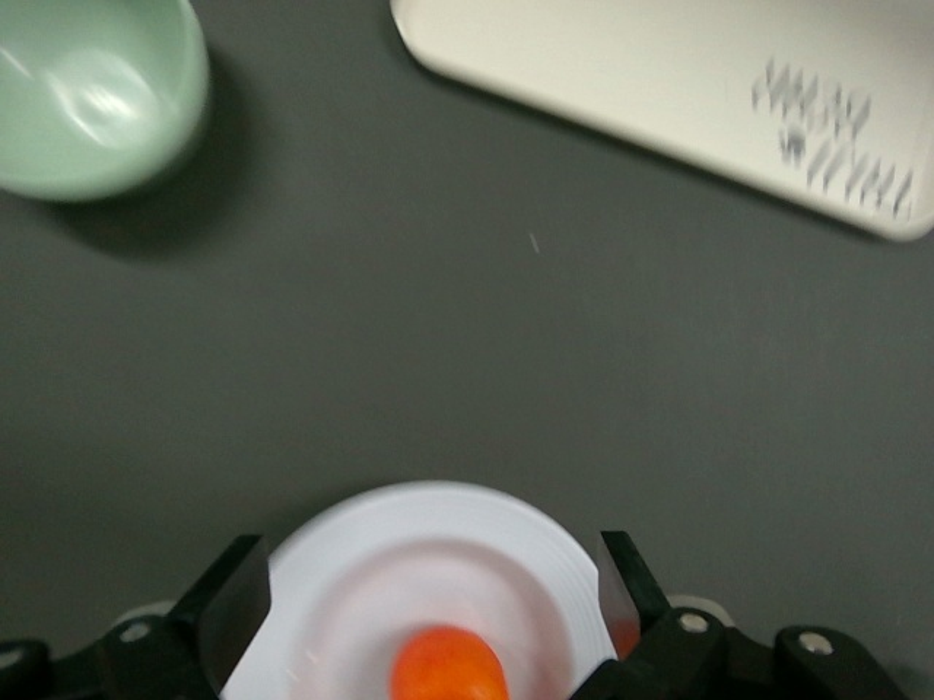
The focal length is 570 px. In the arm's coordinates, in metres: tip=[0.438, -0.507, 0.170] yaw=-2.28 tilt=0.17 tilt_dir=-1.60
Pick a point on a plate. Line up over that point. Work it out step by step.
Plate: at (406, 557)
Going straight down, the gripper lands at: (415, 466)
Gap right in the image ≈ -0.007 m
Gap up in the image ≈ -0.051 m
Image right, in the arm's axes = (cos(yaw), sin(yaw)) = (cos(-2.28), sin(-2.28)) = (-0.651, -0.759)
Image up, in the arm's axes = (-sin(yaw), cos(yaw)) = (0.759, -0.651)
Move = gap right · image right + gap up · image up = -0.007 · (-0.651, -0.759) + (-0.051) · (0.759, -0.651) = (-0.034, 0.039) m
New position = tip + move = (0.438, -0.507) + (-0.034, 0.039) = (0.404, -0.468) m
Distance to move = √((-0.034)² + 0.039²) = 0.052 m
Lined up to begin with (within 0.02 m)? 0.052 ≥ 0.02, so no
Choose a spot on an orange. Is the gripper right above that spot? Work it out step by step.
Orange: at (445, 662)
Going straight down, the gripper lands at: (415, 466)
Gap right in the image ≈ 0.013 m
Gap up in the image ≈ -0.102 m
Image right, in the arm's axes = (cos(yaw), sin(yaw)) = (cos(-2.28), sin(-2.28)) = (-0.651, -0.759)
Image up, in the arm's axes = (-sin(yaw), cos(yaw)) = (0.759, -0.651)
Move = gap right · image right + gap up · image up = 0.013 · (-0.651, -0.759) + (-0.102) · (0.759, -0.651) = (-0.086, 0.057) m
New position = tip + move = (0.438, -0.507) + (-0.086, 0.057) = (0.352, -0.450) m
Distance to move = √((-0.086)² + 0.057²) = 0.103 m
Lined up (within 0.02 m)? 0.103 ≥ 0.02, so no
